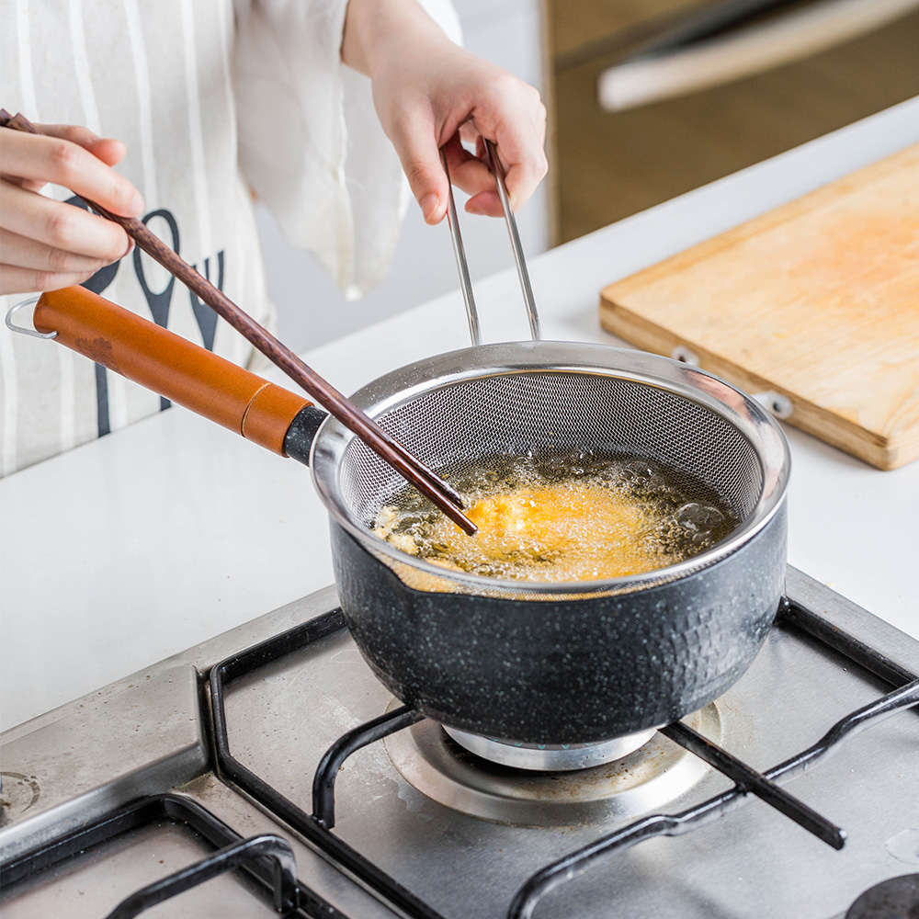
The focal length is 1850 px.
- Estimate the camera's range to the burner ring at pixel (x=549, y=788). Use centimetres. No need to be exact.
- Its depth is about 84 cm.
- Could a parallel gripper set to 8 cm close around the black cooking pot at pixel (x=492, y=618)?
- no
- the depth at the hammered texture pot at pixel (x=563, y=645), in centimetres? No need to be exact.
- About 74 cm from the camera.
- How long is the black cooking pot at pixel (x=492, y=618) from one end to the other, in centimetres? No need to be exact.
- That's around 34 cm.
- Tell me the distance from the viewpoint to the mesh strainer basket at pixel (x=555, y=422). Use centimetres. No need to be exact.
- About 91 cm.
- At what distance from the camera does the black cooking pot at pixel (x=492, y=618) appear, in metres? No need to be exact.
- I'd say 0.74 m.
